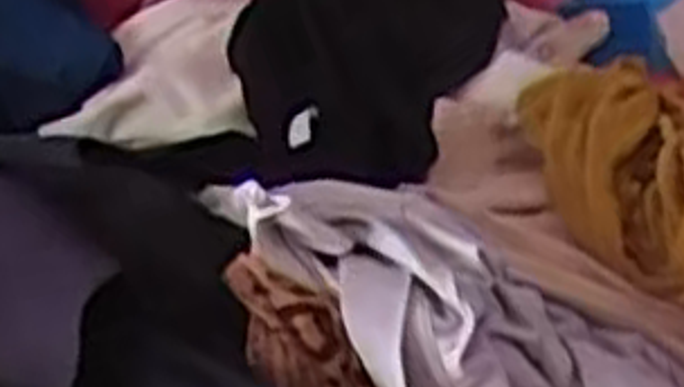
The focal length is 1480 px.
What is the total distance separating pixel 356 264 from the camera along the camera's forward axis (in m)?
0.69

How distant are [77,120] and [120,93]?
0.04 m

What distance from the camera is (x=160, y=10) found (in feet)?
3.42

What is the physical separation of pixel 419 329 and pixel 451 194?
0.891 ft

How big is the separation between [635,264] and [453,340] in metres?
0.18

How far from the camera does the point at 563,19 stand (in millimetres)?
1049

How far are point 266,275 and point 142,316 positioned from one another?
0.223 ft

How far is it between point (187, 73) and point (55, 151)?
27.9 cm

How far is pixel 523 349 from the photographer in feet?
2.33

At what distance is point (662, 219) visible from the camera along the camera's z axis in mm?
814

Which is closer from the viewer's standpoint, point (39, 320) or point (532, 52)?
point (39, 320)

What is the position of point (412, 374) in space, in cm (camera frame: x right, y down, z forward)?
(3.1, 8.0, 65.1)

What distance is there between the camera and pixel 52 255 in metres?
0.65

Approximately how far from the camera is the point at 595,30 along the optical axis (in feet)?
3.56

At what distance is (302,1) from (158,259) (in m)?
0.39

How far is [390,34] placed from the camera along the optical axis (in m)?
1.15

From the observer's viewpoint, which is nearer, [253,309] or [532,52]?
[253,309]

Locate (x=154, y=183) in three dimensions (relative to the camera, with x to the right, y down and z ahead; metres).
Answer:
(-0.094, -0.005, 0.765)

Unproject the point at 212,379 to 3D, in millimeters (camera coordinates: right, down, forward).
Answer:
(-56, 80, 651)

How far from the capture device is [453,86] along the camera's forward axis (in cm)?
96.0
